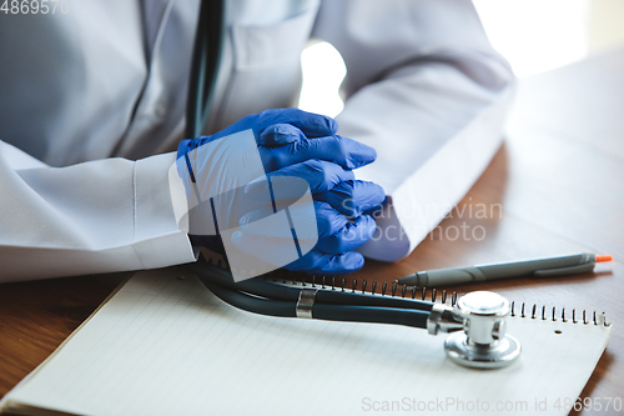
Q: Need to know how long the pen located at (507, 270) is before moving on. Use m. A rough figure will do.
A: 0.14
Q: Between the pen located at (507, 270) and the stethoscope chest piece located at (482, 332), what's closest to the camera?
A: stethoscope chest piece
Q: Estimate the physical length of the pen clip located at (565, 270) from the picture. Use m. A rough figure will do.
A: 0.04
